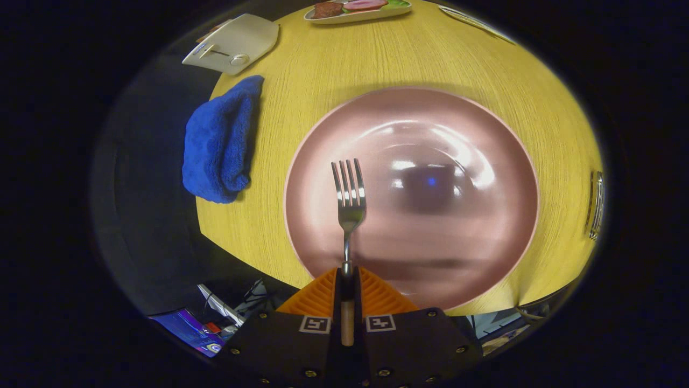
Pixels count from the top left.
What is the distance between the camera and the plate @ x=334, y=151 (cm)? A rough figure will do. Roughly 14 centimetres.
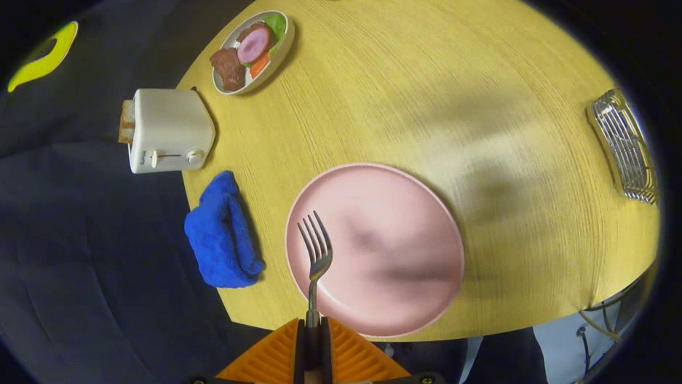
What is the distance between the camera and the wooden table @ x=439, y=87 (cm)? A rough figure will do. Roughly 20 centimetres.
